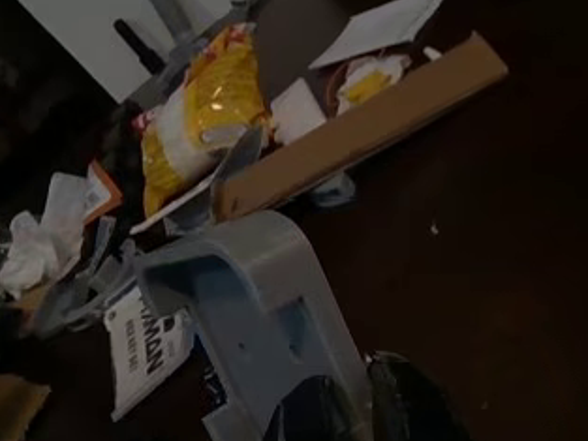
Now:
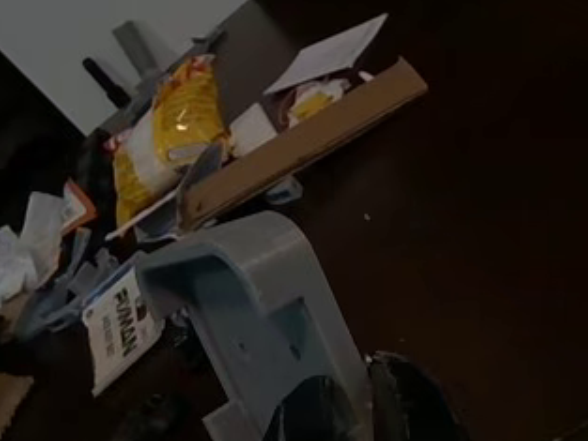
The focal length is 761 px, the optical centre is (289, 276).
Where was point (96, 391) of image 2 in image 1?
[117, 415]
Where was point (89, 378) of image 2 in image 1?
[109, 396]
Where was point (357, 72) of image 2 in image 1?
[421, 47]
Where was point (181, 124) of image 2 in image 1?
[216, 103]
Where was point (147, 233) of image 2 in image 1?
[178, 225]
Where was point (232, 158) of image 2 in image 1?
[273, 144]
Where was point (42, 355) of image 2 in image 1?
[64, 353]
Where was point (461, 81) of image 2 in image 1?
[551, 64]
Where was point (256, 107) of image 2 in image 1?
[301, 84]
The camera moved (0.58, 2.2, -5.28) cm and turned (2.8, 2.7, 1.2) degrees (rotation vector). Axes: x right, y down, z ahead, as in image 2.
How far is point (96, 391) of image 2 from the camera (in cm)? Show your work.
Same point in image 1: (117, 415)
Lens distortion: small
Without the rotation = (117, 415) rotated by (-2.8, -2.7, -1.2) degrees = (80, 460)
Shift in y = 460 - 391 = 69 px
Pixels from centre = 460 - 276 = 184 px
Depth = (focal length × move down - pixels from centre × move ahead) / shift = (761 × 2.2 - 184 × (-5.28)) / 69 = (1674.2 - (-971.52)) / 69 = 2645.72 / 69 = 38.3 cm
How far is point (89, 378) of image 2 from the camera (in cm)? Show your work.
Same point in image 1: (109, 396)
Lens distortion: small
Without the rotation = (109, 396) rotated by (-2.8, -2.7, -1.2) degrees = (72, 440)
Shift in y = 440 - 378 = 62 px
Pixels from centre = 440 - 276 = 164 px
Depth = (focal length × move down - pixels from centre × move ahead) / shift = (761 × 2.2 - 164 × (-5.28)) / 62 = (1674.2 - (-865.92)) / 62 = 2540.12 / 62 = 41.0 cm
